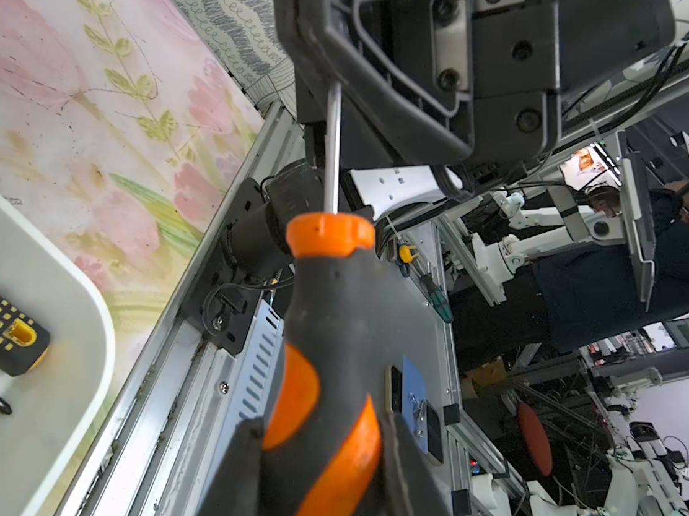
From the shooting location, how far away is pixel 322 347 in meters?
0.087

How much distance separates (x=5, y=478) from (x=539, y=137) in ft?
0.898

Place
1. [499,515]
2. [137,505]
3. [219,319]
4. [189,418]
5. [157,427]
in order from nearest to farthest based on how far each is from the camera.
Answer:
1. [137,505]
2. [157,427]
3. [189,418]
4. [219,319]
5. [499,515]

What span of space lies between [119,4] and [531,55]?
0.461 meters

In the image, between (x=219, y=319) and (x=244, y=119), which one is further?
(x=244, y=119)

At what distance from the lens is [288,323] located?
0.092m

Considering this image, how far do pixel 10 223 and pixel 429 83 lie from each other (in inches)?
8.59

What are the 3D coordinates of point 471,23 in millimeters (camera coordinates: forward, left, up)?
(139, -44, 76)

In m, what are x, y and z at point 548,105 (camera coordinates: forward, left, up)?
(0.146, -0.071, 0.050)

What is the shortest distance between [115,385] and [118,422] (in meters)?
0.023

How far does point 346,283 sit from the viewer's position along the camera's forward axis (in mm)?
91

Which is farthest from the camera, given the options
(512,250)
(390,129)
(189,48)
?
(512,250)

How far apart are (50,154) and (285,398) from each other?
0.320m

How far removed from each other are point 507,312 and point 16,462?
54.26 inches

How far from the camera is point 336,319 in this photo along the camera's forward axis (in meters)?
0.088

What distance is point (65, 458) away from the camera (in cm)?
19.7

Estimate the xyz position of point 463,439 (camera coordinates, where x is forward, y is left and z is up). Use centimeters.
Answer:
(73.5, -19.1, -27.3)

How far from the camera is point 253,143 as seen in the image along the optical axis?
21.59 inches

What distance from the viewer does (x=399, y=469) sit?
0.264 ft

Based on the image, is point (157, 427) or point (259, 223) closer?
point (157, 427)

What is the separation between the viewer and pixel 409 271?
80.8cm

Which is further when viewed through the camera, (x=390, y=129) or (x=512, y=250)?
(x=512, y=250)

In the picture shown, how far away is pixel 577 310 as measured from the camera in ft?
4.276
